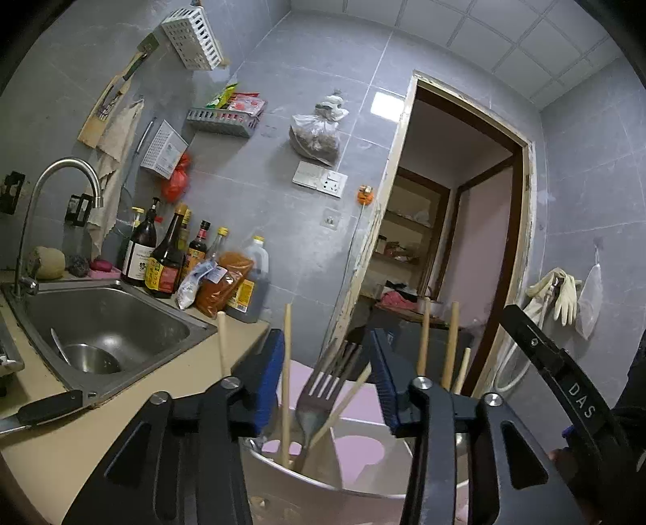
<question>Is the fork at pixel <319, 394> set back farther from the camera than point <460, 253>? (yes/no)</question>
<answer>No</answer>
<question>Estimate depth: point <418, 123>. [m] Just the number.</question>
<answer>1.593</answer>
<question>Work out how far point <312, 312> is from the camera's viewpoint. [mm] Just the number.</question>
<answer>802</answer>
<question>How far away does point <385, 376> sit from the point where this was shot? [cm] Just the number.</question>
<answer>8.7</answer>
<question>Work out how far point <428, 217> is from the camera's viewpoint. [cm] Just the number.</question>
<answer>215.3</answer>
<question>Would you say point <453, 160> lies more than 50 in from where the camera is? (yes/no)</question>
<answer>Yes</answer>
